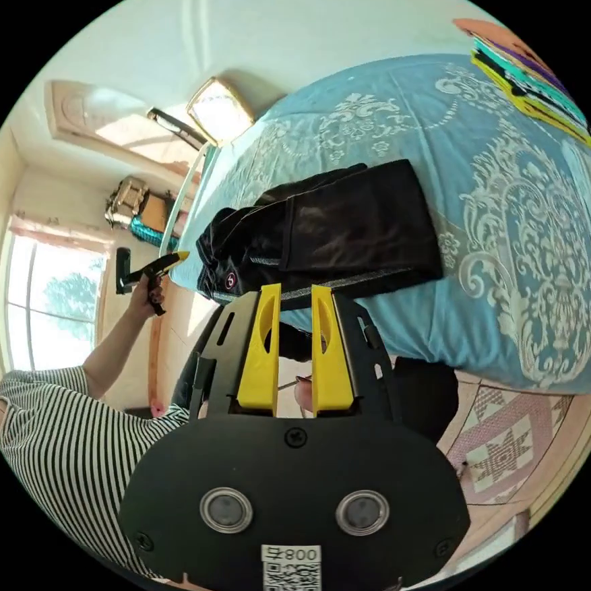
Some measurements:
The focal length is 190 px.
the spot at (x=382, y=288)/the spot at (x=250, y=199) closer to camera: The spot at (x=382, y=288).
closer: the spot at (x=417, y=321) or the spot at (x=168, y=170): The spot at (x=417, y=321).
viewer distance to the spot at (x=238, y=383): 2.6 inches.
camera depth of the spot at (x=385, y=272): 11.0 inches.
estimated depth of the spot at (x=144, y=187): 66.7 inches.
